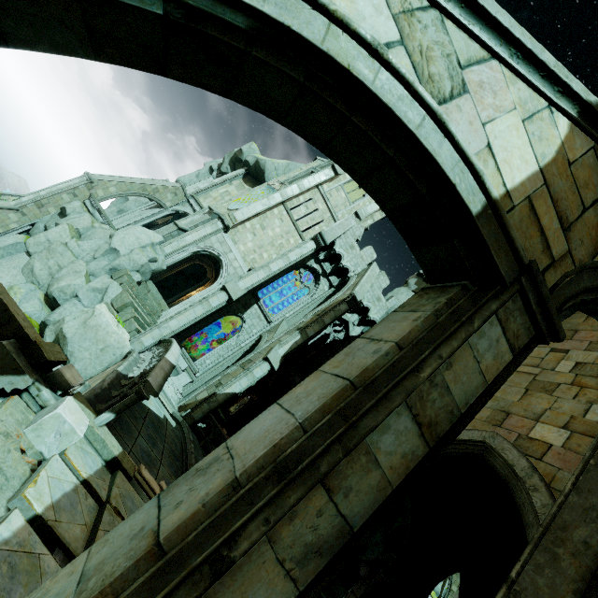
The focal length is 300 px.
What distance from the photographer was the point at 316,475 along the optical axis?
1705mm

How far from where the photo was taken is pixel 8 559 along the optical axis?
2.38 m

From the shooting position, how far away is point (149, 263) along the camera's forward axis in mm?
18281

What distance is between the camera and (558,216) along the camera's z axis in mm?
2855

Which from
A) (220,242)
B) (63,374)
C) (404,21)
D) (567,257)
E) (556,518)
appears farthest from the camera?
(220,242)

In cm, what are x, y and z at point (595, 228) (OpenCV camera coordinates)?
(309, -74, 312)

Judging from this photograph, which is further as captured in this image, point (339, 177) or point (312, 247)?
point (339, 177)

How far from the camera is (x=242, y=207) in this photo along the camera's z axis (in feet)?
69.5

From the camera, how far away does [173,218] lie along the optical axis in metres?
31.5

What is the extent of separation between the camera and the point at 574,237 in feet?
9.67

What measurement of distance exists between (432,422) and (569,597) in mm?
2626

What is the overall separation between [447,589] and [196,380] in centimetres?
3116

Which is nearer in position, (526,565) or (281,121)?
(281,121)

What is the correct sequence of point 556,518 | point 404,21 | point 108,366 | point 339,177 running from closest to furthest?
point 404,21, point 556,518, point 108,366, point 339,177

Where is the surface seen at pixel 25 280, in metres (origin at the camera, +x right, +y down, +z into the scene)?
(-14.98, -1.00, 16.39)

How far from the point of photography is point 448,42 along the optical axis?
2.36 m

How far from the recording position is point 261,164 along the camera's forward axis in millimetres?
27297

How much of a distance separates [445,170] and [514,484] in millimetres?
5409

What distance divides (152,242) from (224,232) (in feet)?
15.5

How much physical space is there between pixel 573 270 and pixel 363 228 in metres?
22.1

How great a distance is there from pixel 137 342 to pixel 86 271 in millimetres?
6502

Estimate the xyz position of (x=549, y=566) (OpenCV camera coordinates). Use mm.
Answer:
(2579, 2752, 3074)

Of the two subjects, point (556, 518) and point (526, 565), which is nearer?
point (526, 565)
